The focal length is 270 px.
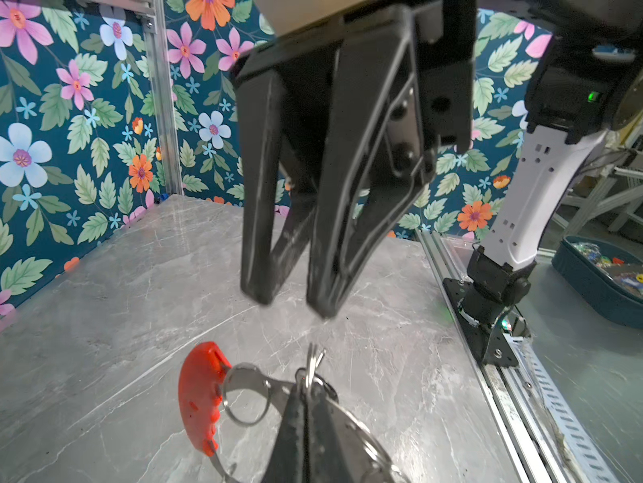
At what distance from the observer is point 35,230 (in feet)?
1.375

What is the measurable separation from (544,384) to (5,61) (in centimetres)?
91.5

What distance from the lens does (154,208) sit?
0.692 meters

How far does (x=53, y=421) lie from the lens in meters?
0.287

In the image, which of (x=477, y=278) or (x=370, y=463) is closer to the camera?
(x=370, y=463)

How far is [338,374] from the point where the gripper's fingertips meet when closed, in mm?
335

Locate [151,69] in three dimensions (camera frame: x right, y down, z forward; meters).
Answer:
(-0.403, -0.379, 0.625)

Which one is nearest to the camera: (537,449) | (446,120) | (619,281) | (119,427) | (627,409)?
(446,120)

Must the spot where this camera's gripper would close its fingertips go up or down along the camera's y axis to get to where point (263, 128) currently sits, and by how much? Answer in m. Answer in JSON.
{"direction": "up", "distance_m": 0.092}

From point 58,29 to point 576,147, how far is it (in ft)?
2.444

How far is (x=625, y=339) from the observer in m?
0.578

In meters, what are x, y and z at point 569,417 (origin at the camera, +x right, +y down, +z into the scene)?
(0.365, 0.242, 0.413)

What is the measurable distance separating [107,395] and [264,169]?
38.4 cm

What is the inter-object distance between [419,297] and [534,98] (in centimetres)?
36.3

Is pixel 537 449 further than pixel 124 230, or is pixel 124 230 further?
pixel 124 230

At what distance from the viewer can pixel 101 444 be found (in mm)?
280

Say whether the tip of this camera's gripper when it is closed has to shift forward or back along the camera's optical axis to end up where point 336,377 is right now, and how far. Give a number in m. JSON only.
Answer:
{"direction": "forward", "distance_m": 0.303}

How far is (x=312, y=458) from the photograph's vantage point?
6.3 centimetres

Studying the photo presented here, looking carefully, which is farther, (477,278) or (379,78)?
(477,278)

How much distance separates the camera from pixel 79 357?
0.347 metres

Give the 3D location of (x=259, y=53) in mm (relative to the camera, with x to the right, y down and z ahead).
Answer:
(-27, -75, 116)

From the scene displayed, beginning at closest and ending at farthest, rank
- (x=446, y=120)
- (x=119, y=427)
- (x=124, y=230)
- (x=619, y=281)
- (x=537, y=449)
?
(x=446, y=120), (x=119, y=427), (x=537, y=449), (x=124, y=230), (x=619, y=281)

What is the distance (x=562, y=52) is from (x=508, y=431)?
442 millimetres

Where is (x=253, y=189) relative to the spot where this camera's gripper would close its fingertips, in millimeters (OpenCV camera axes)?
(-20, -70, 5)

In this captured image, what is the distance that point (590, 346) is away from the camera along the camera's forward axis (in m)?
0.543

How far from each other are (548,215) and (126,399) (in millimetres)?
596

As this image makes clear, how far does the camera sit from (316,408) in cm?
7.8
